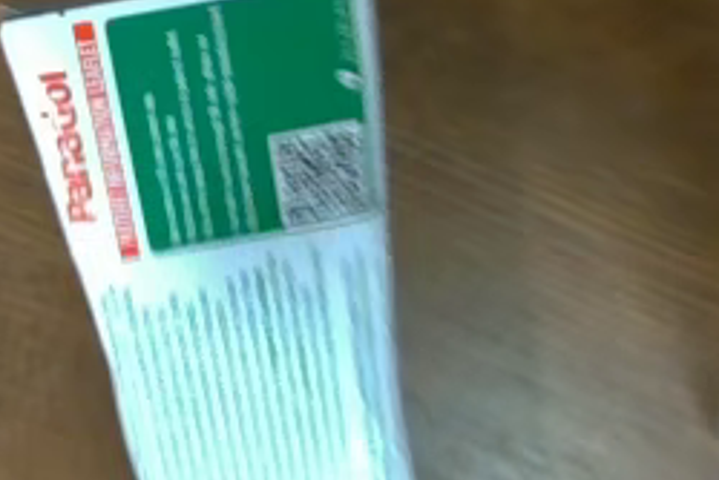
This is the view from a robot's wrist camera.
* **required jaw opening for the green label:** 3.4 cm
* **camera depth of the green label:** 12.9 cm
